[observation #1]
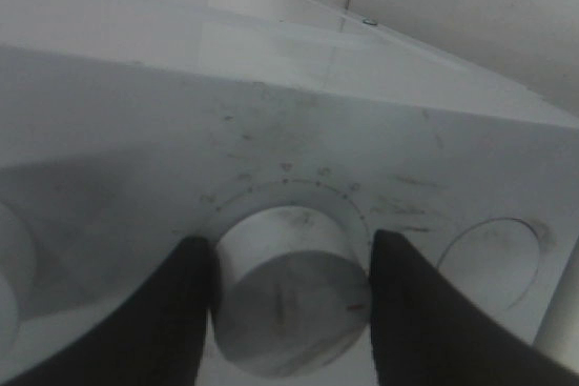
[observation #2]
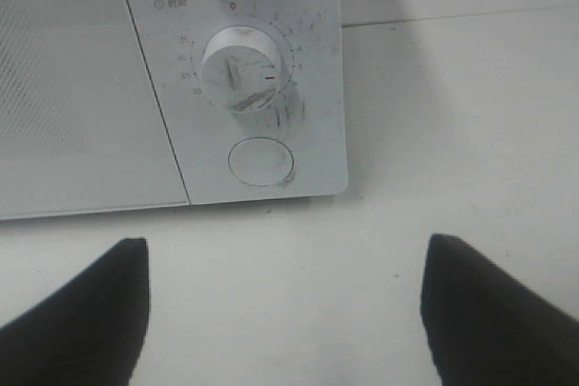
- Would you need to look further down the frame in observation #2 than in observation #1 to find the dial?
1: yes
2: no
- 2
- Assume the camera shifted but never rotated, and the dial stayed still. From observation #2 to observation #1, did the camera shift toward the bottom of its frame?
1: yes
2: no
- 2
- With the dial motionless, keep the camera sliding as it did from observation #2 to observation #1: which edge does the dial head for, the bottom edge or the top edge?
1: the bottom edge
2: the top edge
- 1
